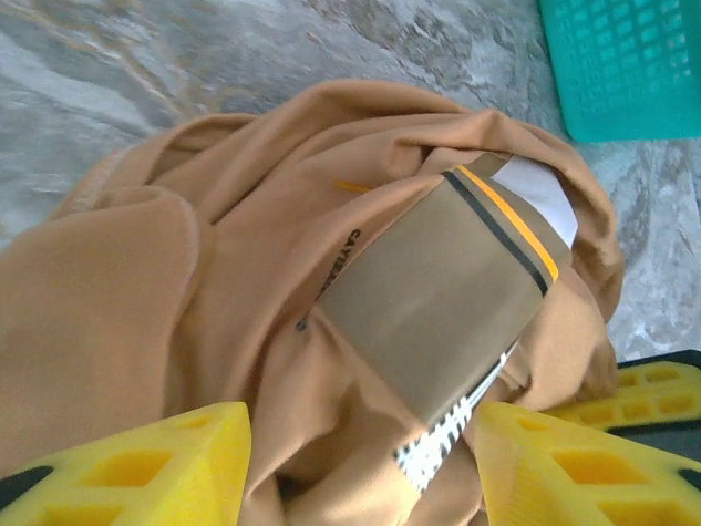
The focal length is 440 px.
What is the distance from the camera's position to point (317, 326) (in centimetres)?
12.1

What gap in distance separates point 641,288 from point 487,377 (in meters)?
0.367

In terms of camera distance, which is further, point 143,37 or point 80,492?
point 143,37

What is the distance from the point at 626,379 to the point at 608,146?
0.292m

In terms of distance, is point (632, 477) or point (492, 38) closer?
point (632, 477)

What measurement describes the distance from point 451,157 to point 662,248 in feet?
1.362

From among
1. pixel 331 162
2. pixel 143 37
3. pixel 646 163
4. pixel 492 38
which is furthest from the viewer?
pixel 646 163

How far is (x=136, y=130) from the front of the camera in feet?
0.528

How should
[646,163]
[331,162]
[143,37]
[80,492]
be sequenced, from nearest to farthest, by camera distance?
[80,492], [331,162], [143,37], [646,163]

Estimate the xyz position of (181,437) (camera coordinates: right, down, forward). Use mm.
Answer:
(-29, 30, 74)

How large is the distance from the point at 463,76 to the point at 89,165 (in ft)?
0.712

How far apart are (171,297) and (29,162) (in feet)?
0.220

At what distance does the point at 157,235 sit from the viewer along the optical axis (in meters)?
0.134

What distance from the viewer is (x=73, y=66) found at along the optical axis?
0.151m

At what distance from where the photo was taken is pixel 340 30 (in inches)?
8.56

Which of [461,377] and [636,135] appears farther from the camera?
[636,135]

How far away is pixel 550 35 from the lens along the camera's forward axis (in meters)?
0.318

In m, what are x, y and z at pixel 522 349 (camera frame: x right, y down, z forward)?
(0.053, 0.027, 0.134)

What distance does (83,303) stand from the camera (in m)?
0.127

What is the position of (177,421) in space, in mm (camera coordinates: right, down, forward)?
(-32, 29, 80)

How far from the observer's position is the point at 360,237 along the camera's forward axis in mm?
124

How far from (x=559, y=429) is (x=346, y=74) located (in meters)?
0.193

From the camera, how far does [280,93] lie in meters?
0.196
